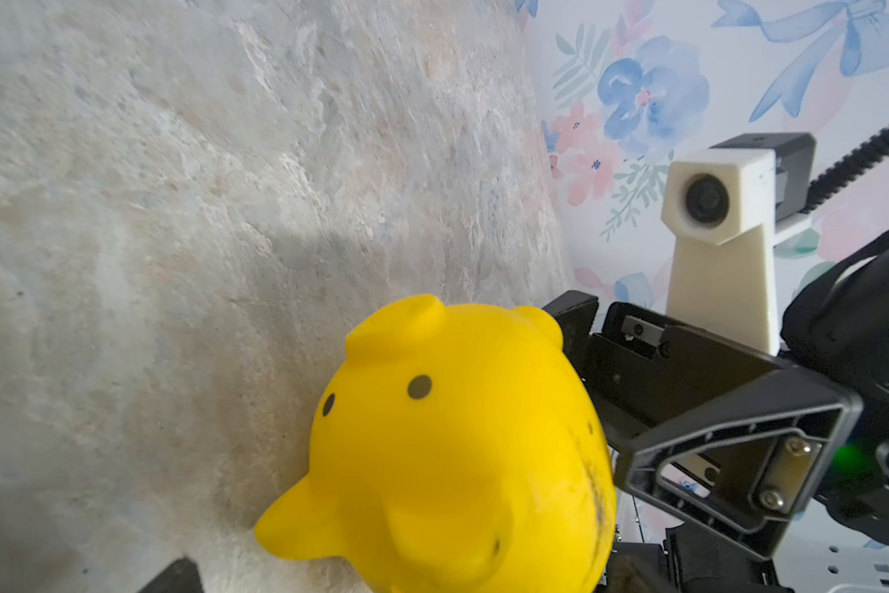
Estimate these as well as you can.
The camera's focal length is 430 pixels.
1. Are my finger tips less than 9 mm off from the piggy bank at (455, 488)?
No
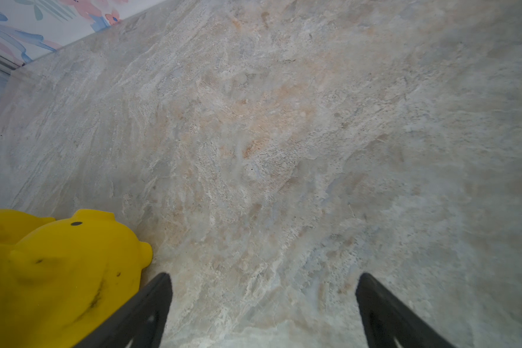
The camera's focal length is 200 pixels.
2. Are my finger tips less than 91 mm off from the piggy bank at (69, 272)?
No
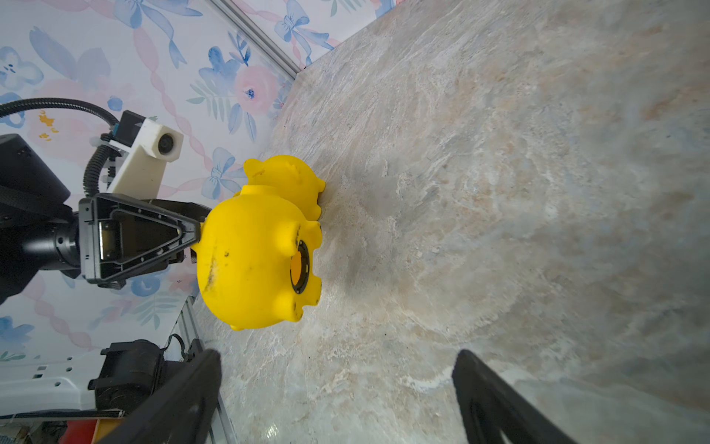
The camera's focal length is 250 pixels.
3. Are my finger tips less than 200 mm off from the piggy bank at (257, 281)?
Yes
